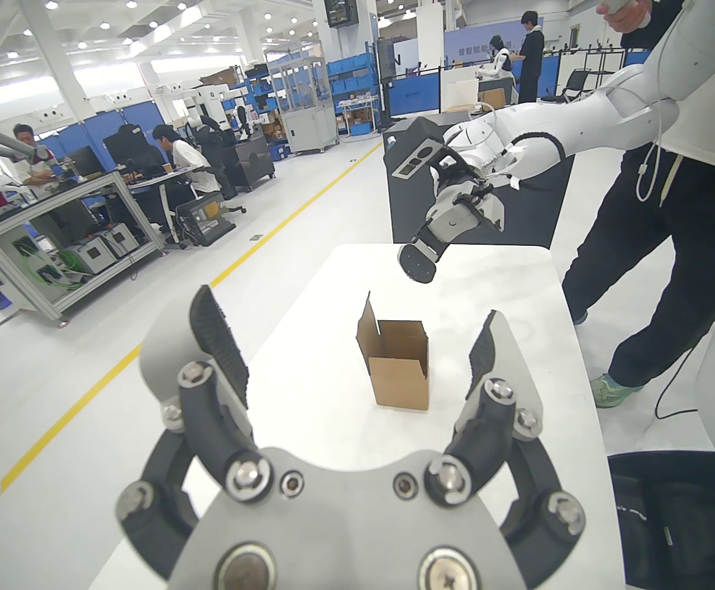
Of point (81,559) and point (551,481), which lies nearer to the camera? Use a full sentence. Point (81,559) and point (551,481) differ in depth, and the closer of them is point (551,481).
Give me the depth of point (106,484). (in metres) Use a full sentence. Looking through the camera, point (106,484) is about 1.07 metres away.
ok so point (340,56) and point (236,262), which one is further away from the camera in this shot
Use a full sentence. In this photo, of point (340,56) and point (236,262), the more distant one is point (340,56).
